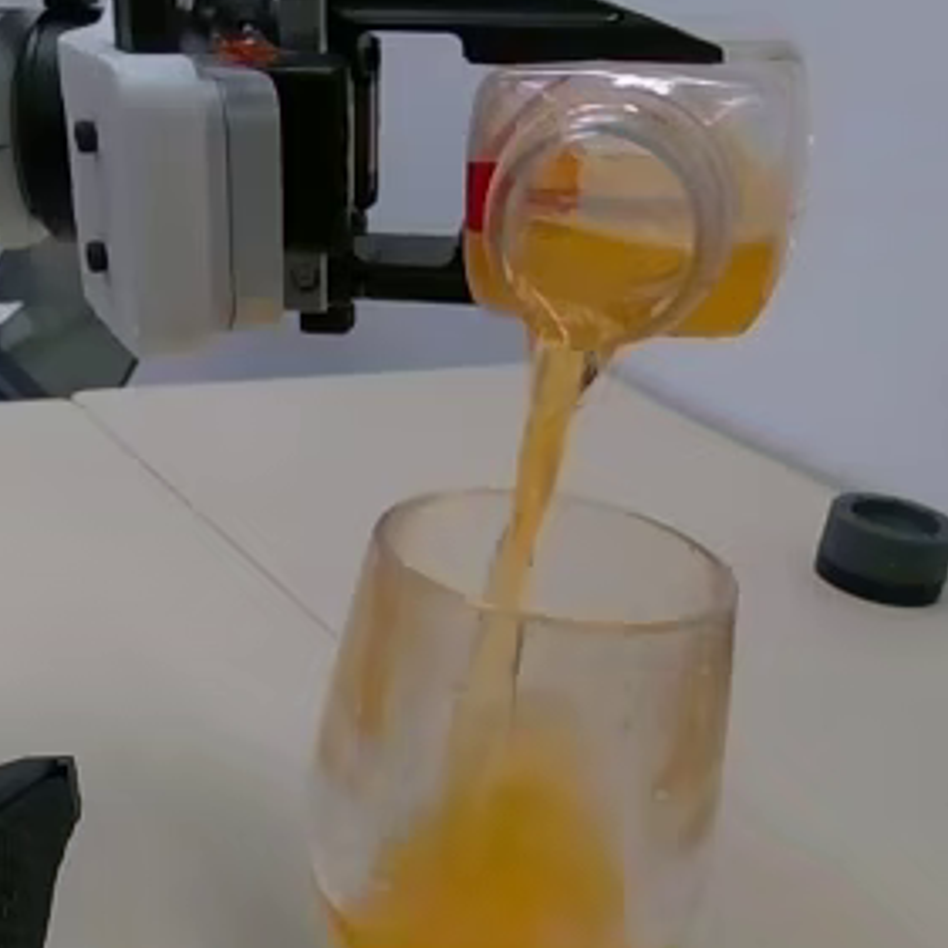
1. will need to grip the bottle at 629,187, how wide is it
0.06 m.
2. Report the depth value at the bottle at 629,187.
0.22 m.
